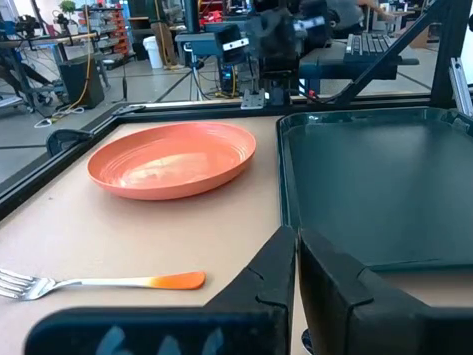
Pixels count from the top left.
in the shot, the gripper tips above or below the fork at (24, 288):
above
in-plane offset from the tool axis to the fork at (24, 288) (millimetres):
left: 238, then down: 142
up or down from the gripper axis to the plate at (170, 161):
down
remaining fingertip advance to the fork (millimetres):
152
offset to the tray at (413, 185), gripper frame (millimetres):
right: 180, then down: 91, then forward: 296
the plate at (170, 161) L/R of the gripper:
left
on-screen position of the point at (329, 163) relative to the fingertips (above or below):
above
